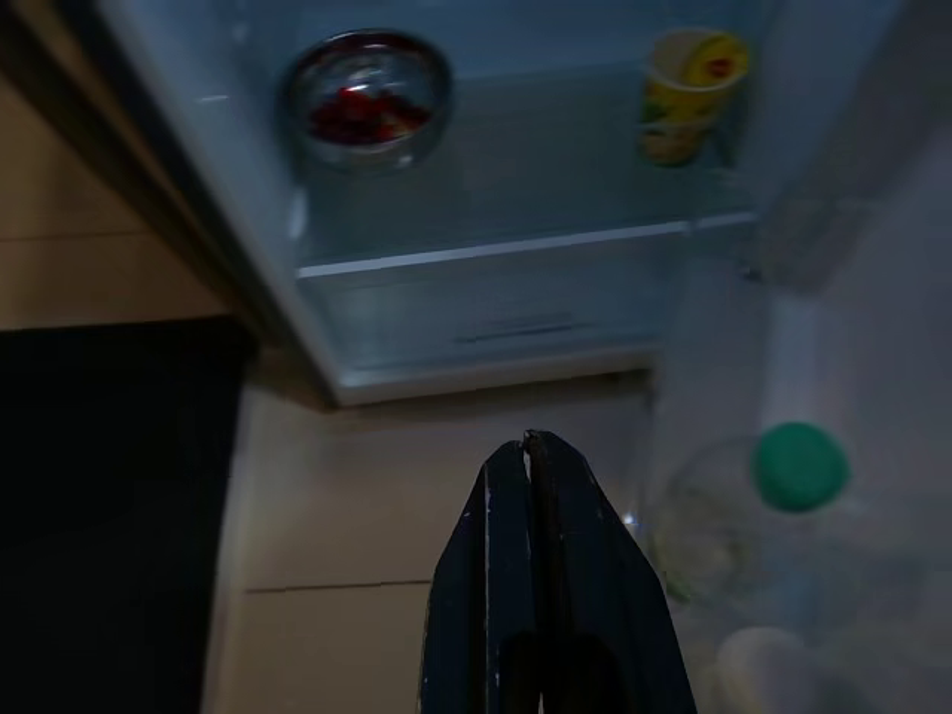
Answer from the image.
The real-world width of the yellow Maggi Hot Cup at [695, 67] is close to 7.4 cm.
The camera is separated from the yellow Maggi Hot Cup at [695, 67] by 52.4 cm.
